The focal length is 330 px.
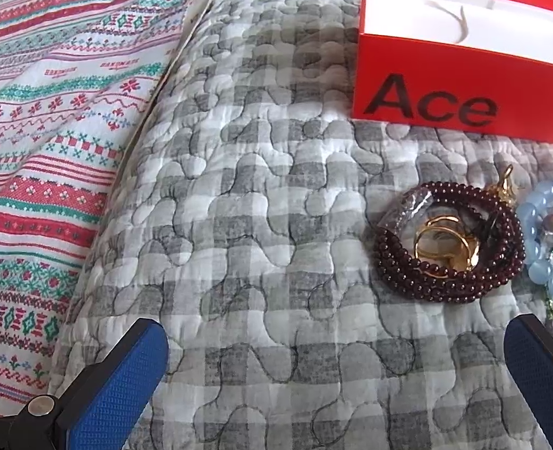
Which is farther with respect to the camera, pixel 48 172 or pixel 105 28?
pixel 105 28

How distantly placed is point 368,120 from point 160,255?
134 millimetres

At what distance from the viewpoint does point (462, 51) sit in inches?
6.21

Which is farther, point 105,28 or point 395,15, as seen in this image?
point 105,28

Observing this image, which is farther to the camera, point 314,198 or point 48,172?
point 48,172

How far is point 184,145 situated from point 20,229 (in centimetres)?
15.5

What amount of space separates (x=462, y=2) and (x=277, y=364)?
23.8cm

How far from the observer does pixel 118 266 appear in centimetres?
19.0

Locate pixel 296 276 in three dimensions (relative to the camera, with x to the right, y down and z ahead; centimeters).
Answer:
(0.8, 2.2, 16.8)

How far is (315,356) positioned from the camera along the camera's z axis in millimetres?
149

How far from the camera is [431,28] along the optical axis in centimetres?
20.0

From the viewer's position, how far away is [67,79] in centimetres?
32.8

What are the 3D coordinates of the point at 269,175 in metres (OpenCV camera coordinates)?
(-0.004, -0.024, 0.197)

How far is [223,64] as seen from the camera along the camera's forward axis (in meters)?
0.25

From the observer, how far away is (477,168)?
7.51 inches

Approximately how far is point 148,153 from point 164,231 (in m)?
0.06

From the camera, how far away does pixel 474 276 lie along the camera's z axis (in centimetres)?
14.6

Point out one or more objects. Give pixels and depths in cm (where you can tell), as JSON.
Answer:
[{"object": "open red box", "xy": [498, 95], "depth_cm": 17.5}, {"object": "dark red bead string", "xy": [423, 273]}]
